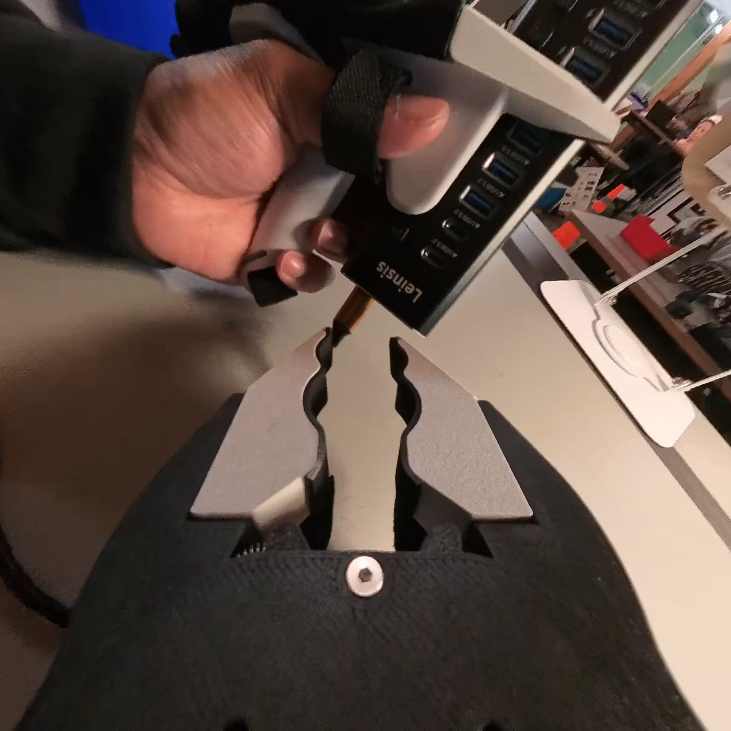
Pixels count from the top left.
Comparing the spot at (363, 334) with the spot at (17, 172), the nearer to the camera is the spot at (17, 172).
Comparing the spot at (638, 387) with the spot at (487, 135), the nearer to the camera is the spot at (487, 135).
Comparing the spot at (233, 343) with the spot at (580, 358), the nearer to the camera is the spot at (233, 343).
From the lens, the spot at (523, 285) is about 37.5 centimeters away.
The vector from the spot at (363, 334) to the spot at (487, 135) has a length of 13.2 centimeters.
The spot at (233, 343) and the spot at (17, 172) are 10.1 centimeters apart.
